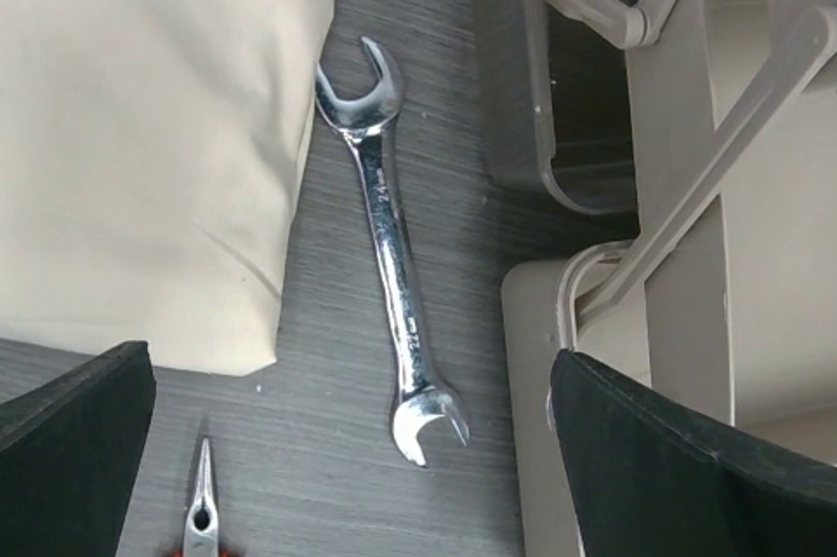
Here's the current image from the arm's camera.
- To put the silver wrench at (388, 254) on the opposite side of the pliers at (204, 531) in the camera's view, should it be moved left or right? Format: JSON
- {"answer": "left"}
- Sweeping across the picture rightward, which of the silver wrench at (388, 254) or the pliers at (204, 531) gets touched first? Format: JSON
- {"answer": "the pliers"}
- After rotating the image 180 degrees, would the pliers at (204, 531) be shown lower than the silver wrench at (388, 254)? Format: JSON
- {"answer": "no"}
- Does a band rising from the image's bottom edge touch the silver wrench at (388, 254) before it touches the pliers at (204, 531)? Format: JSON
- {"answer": "no"}
